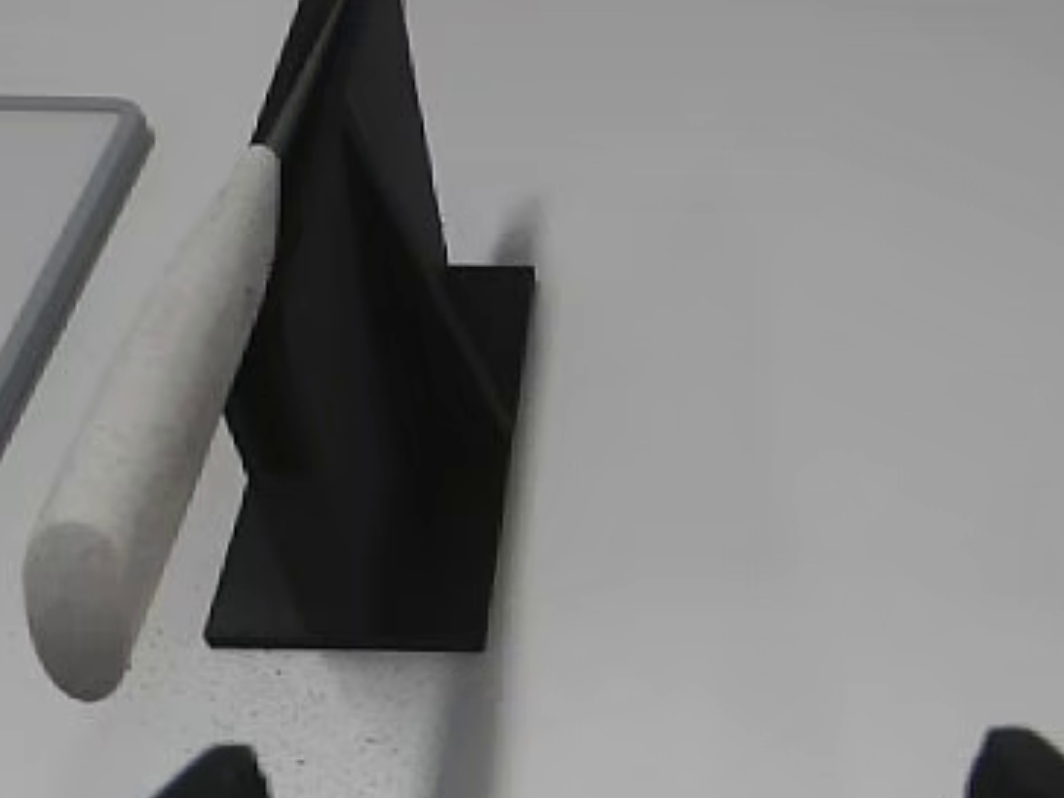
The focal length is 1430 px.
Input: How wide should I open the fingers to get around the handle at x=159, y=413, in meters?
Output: 0.021 m
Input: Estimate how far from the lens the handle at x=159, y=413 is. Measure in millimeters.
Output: 248 mm
